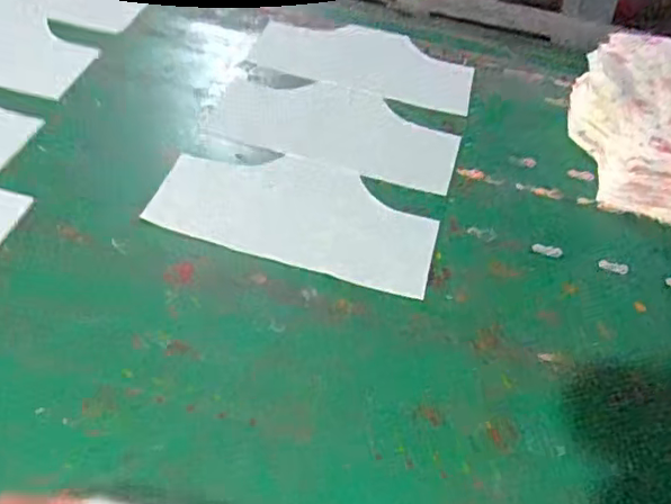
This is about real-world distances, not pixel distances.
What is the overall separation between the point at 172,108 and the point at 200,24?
23.6 cm

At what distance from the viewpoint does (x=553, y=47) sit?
1092 millimetres

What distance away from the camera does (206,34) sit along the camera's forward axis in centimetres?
103.1

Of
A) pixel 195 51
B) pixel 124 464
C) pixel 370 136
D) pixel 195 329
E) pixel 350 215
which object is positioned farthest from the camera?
pixel 195 51

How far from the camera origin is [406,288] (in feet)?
2.380

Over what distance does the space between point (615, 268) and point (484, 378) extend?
0.798ft

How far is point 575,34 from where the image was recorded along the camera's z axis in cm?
111.7

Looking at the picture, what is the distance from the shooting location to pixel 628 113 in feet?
2.797

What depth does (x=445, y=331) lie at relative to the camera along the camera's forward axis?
0.695 meters

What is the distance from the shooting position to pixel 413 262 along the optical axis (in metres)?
0.751

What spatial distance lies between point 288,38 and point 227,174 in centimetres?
32.4

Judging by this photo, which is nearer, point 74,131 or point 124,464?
point 124,464

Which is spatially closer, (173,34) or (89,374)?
(89,374)

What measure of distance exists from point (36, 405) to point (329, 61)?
63.9 centimetres

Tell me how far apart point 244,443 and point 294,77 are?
0.563 meters

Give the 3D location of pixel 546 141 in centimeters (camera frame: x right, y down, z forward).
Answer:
(29.5, -15.5, 93.4)

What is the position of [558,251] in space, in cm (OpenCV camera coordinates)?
(26.3, -0.1, 78.8)

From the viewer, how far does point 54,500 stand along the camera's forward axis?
417 mm

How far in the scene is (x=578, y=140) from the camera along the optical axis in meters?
0.921

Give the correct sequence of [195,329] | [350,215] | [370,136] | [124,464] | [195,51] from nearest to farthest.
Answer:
[124,464], [195,329], [350,215], [370,136], [195,51]

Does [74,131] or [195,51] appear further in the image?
[195,51]

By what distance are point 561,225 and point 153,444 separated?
542mm

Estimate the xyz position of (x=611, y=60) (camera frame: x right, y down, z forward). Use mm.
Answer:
(399, -277, 966)
